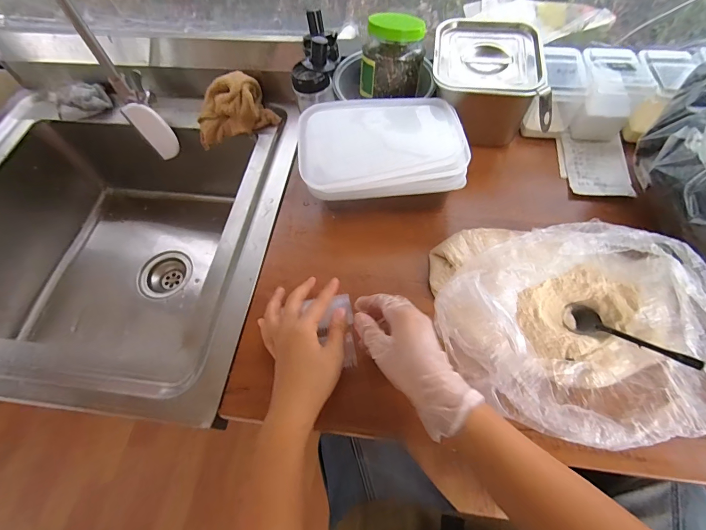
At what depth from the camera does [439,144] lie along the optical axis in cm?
47.0

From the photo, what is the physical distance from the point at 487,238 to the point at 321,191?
230 mm

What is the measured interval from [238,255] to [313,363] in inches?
8.97

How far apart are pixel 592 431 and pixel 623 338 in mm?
113

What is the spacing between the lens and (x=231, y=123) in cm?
65.3

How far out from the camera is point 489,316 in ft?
1.109

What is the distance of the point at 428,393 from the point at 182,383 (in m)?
0.299

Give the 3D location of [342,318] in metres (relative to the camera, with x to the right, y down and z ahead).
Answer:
(-0.012, 0.062, 0.416)

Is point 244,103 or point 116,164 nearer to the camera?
point 244,103

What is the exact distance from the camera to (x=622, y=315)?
1.298ft

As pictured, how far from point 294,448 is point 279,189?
1.253 ft

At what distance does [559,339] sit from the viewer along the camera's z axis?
39.5cm

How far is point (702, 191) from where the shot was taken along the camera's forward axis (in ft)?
1.284

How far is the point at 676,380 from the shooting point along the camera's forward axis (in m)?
0.351

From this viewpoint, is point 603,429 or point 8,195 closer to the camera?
point 603,429

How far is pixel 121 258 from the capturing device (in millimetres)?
881

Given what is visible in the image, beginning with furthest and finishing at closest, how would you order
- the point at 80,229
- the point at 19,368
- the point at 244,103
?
the point at 80,229
the point at 244,103
the point at 19,368

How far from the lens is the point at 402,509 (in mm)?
507

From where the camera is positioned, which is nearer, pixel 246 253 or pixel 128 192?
pixel 246 253

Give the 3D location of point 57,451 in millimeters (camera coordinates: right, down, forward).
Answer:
(-993, 628, 1256)

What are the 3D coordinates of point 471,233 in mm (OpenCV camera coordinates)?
(162, -43, 478)

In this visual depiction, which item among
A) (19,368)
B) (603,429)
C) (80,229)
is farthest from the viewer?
(80,229)

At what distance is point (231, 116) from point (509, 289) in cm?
54.1
